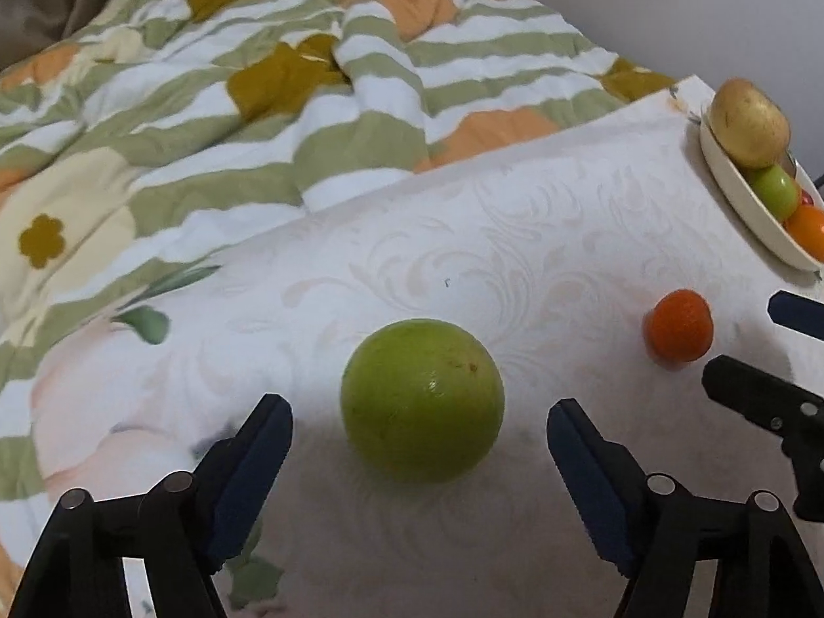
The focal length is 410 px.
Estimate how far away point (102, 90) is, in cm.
41.8
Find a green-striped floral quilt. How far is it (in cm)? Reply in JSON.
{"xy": [176, 111], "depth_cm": 42.7}
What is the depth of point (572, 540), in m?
0.133
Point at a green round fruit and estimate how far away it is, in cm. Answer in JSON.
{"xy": [423, 399], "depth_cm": 10.5}
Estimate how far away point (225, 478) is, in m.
0.069
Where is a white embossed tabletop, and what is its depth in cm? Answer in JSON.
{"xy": [491, 235], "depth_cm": 19.5}
